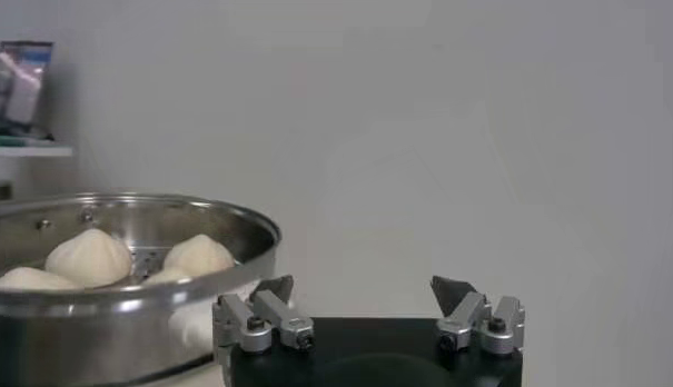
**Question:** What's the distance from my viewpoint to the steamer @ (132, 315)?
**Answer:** Somewhere near 24 cm.

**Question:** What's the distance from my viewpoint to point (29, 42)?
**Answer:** Somewhere near 108 cm.

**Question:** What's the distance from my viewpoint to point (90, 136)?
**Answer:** Somewhere near 103 cm.

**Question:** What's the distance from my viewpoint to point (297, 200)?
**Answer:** Somewhere near 65 cm.

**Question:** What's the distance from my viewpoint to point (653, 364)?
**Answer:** Somewhere near 39 cm.

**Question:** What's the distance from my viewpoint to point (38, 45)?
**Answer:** Somewhere near 104 cm.

